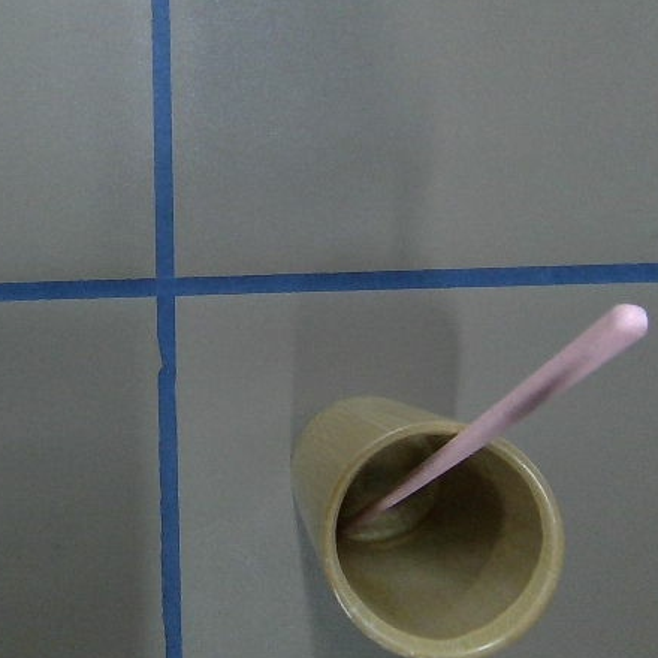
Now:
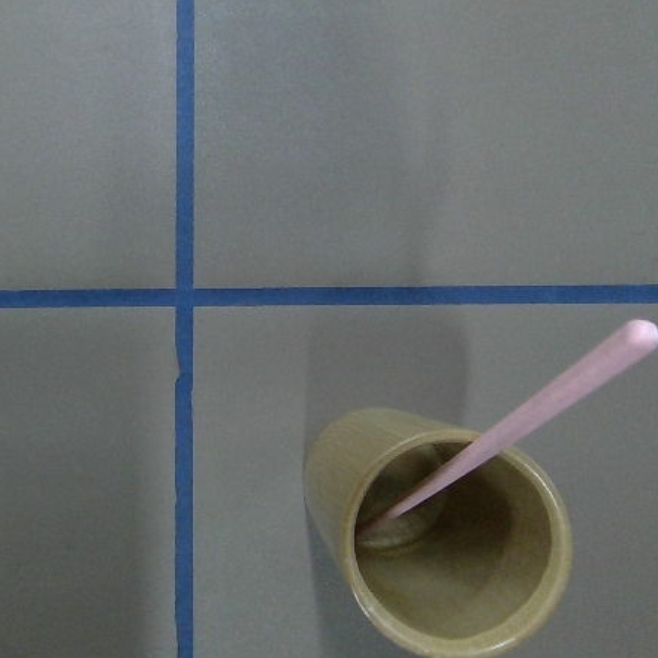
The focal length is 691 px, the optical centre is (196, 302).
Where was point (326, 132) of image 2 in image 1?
[309, 112]
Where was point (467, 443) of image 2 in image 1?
[453, 434]
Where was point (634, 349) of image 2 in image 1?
[622, 336]
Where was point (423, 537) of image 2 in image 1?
[415, 529]
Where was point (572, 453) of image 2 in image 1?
[568, 440]
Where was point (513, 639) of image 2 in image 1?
[503, 639]
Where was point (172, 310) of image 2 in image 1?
[153, 300]
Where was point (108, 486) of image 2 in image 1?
[91, 482]
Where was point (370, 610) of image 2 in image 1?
[352, 611]
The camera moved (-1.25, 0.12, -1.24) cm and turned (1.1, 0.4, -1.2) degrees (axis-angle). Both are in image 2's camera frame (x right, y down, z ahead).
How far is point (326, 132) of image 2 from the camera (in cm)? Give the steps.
In image 1: (309, 112)
Lens distortion: small
Without the rotation = (309, 112) rotated by (-1.1, -0.4, 1.2) degrees = (307, 129)
Disparity in x = 307 - 326 = -19 px
Pixels from centre = 307 - 196 = 111 px
Depth = (focal length * move right - pixels from centre * move ahead) / disparity = (691 * (-1.25) - 111 * (-1.24)) / (-19) = (-863.75 - (-137.64)) / (-19) = -726.11 / (-19) = 38.2 cm
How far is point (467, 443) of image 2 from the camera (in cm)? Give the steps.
In image 1: (453, 434)
Lens distortion: small
Without the rotation = (453, 434) rotated by (-1.1, -0.4, 1.2) degrees = (446, 453)
Disparity in x = 446 - 467 = -21 px
Pixels from centre = 446 - 196 = 250 px
Depth = (focal length * move right - pixels from centre * move ahead) / disparity = (691 * (-1.25) - 250 * (-1.24)) / (-21) = (-863.75 - (-310)) / (-21) = -553.75 / (-21) = 26.4 cm
